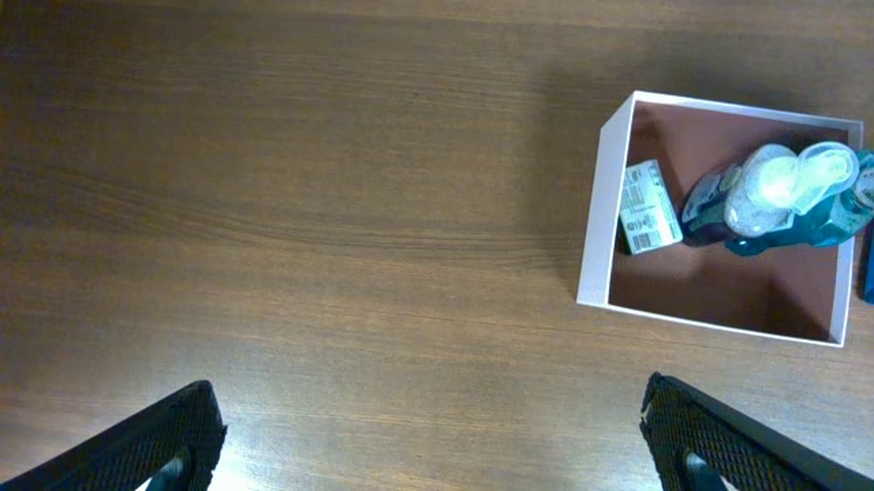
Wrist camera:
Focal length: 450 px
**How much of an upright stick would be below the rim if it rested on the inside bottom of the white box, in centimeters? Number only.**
9.3

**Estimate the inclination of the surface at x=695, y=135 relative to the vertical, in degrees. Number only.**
2

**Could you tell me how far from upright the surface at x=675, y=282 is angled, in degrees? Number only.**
89

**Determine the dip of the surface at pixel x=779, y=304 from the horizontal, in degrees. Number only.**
89

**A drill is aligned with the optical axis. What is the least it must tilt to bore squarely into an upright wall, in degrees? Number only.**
83

